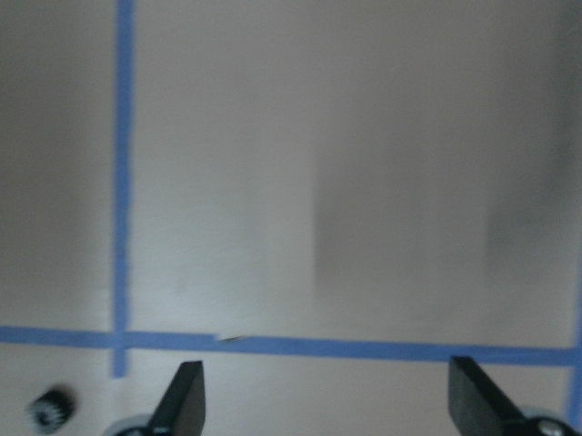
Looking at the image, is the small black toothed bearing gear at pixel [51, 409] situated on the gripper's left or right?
For the small black toothed bearing gear at pixel [51, 409], it's left.
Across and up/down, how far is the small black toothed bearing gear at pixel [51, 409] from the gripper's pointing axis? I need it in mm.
Aligning the claw with the small black toothed bearing gear at pixel [51, 409] in gripper coordinates takes 157 millimeters to the left and 67 millimeters down.
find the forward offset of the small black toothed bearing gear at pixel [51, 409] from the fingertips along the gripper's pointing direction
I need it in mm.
It's 84 millimeters.
